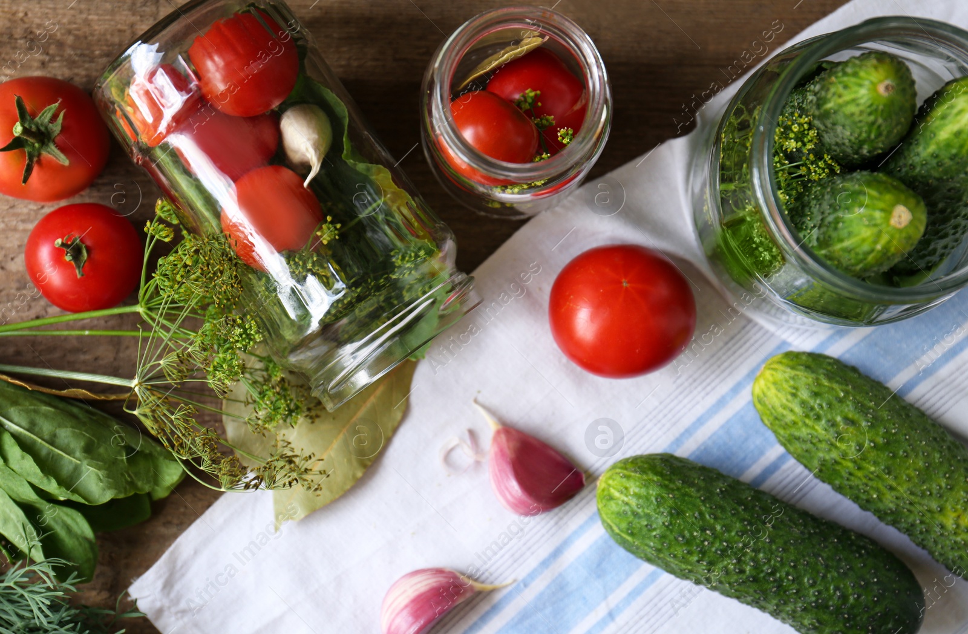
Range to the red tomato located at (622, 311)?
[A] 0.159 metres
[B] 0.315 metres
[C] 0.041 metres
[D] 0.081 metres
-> [B] 0.315 metres
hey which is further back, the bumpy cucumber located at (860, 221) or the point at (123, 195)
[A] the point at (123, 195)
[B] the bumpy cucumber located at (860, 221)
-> [A] the point at (123, 195)
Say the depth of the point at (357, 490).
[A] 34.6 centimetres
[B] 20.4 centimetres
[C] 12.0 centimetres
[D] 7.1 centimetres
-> [A] 34.6 centimetres
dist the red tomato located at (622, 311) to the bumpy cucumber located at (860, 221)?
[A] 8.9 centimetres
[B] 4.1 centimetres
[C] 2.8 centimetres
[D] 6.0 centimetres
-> [A] 8.9 centimetres
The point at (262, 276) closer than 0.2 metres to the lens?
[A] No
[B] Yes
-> [A] No
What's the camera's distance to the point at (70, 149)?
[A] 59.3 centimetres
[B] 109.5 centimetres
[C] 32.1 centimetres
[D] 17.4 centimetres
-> [C] 32.1 centimetres
